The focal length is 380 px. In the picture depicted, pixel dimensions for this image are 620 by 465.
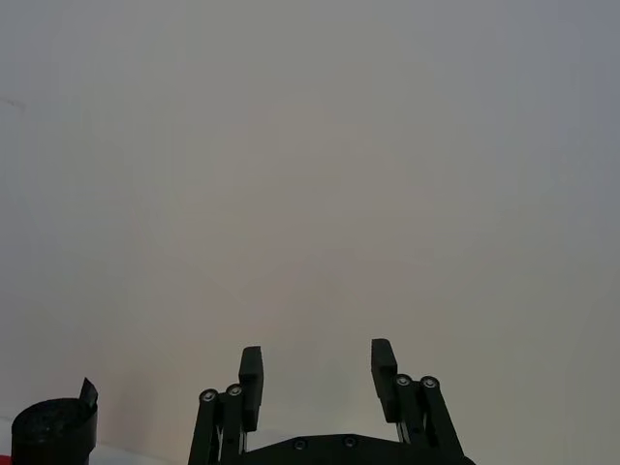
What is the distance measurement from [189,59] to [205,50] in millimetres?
15

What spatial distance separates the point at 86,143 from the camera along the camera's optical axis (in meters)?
0.329

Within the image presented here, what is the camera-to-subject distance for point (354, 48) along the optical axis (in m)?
0.283

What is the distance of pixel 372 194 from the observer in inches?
12.25

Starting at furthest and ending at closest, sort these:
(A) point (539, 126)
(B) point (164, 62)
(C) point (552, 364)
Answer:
(C) point (552, 364), (B) point (164, 62), (A) point (539, 126)

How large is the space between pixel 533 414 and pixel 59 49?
52.2 cm

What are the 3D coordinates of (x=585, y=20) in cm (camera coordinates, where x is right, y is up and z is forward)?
(19.0, 14.5, 25.9)

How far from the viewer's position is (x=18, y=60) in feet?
1.038

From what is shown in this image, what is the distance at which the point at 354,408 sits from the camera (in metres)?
0.373

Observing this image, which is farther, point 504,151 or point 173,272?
point 173,272

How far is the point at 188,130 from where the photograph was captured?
31.5cm

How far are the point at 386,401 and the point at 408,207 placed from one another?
20.1 cm

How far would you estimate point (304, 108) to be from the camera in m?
0.299

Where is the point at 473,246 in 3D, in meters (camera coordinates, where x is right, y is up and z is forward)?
(0.136, -0.011, 0.313)

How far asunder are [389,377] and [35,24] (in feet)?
1.228

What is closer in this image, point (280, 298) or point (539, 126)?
point (539, 126)

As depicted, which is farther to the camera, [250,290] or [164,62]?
[250,290]

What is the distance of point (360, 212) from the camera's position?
317 millimetres

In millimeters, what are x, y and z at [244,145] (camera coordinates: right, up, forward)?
(-51, 72, 313)

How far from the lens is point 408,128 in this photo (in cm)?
29.3

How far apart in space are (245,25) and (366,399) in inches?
13.60

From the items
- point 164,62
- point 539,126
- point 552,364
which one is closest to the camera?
point 539,126

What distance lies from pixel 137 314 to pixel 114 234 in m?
0.082
